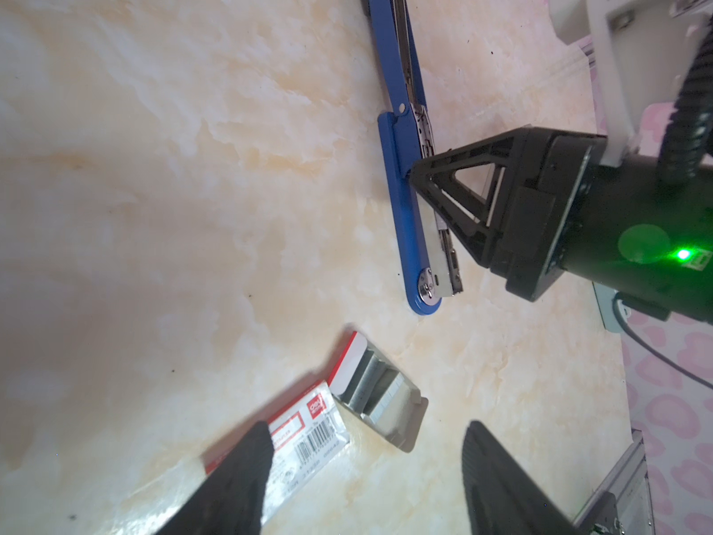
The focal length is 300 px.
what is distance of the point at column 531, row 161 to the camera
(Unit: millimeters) 130 millimeters.
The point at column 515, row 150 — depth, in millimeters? Around 134 millimeters.
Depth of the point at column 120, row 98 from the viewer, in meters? Roughly 0.142 meters from the viewpoint.
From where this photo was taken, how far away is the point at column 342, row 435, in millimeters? Estimated at 180 millimeters.
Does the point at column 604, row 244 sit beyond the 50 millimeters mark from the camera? Yes.
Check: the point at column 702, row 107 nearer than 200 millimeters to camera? Yes.
